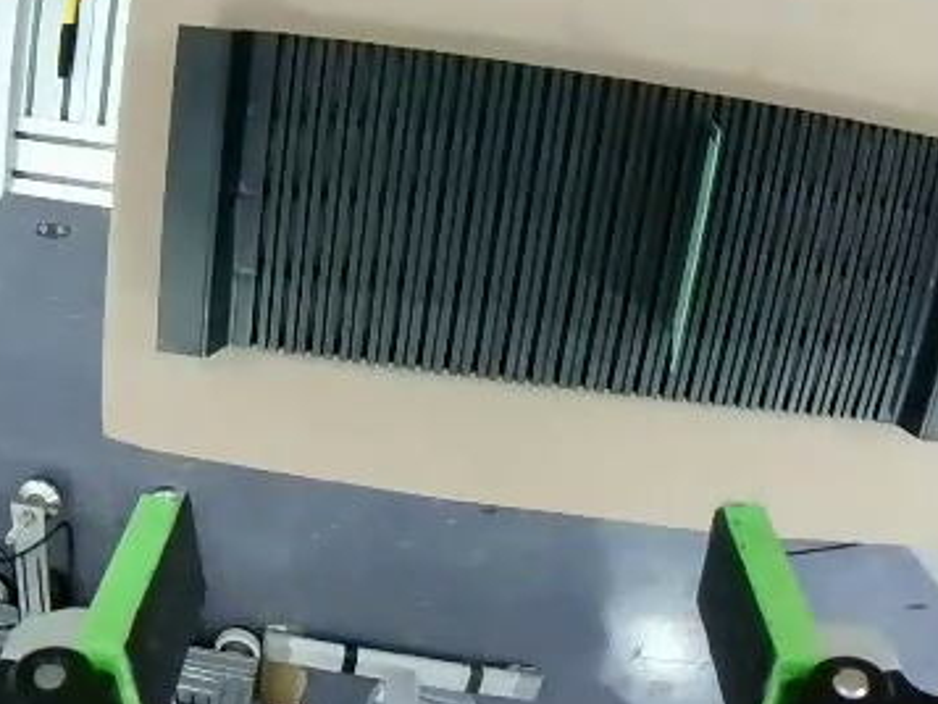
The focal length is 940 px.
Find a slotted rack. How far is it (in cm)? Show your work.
Position in the image: (411, 237)
Opposite edges: (569, 386), (604, 78)
Span in pixels = √((604 - 569)² + (386 - 78)²) = 310 px
Real span ≈ 17.5 cm
Depth = focal length × real span / span in pixels = 940 × 17.5 / 310 = 53.1 cm
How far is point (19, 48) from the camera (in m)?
0.63
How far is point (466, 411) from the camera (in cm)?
55.6
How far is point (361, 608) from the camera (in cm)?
162.0
